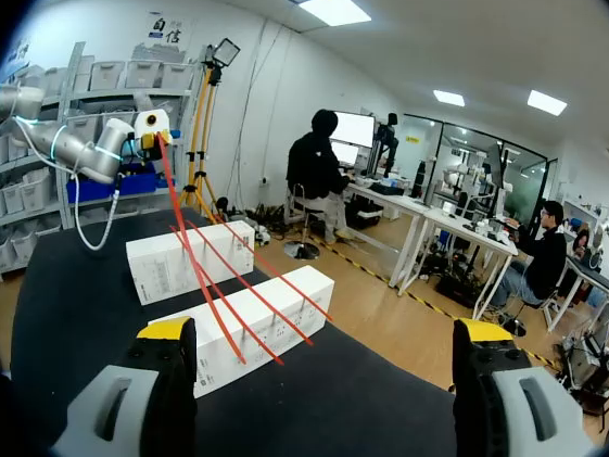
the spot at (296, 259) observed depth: 2.145 meters
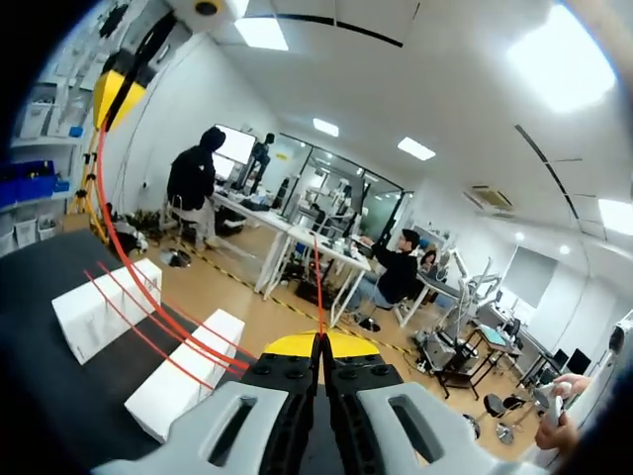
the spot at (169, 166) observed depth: 2.312 meters
